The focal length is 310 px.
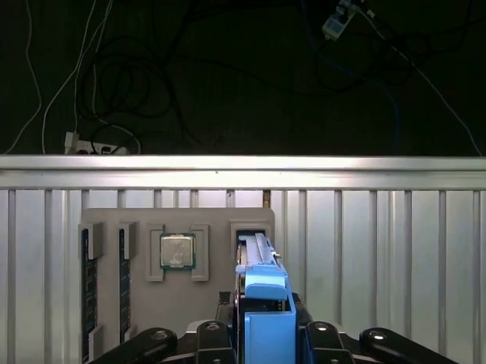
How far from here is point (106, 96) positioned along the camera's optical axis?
1177 mm

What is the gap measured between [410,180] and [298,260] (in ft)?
0.512

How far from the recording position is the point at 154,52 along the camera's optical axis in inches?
46.38

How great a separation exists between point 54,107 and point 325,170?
3.938 ft

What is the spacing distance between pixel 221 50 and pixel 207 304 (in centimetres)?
106.2

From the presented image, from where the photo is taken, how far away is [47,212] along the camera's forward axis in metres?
0.335

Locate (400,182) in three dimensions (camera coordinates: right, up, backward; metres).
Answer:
(0.178, -0.001, -0.343)

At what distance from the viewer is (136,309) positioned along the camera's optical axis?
0.327m

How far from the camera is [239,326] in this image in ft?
0.419

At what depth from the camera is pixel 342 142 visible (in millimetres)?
1185

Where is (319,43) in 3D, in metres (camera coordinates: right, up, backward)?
(0.293, 0.533, -1.184)

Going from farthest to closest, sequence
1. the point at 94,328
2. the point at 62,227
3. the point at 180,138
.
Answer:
the point at 180,138 → the point at 62,227 → the point at 94,328

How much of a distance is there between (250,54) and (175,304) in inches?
41.63

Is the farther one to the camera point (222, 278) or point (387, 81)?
point (387, 81)

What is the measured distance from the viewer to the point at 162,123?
3.852 ft

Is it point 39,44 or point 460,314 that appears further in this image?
point 39,44

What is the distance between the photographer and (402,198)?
344mm

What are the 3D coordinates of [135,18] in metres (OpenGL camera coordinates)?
(-0.414, 0.626, -1.180)

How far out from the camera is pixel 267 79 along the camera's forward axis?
1.180 m

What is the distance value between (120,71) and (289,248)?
110.4 centimetres

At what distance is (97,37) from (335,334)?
137.1 cm

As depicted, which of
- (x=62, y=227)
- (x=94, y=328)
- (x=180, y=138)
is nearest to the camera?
(x=94, y=328)

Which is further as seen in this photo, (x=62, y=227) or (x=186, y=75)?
(x=186, y=75)
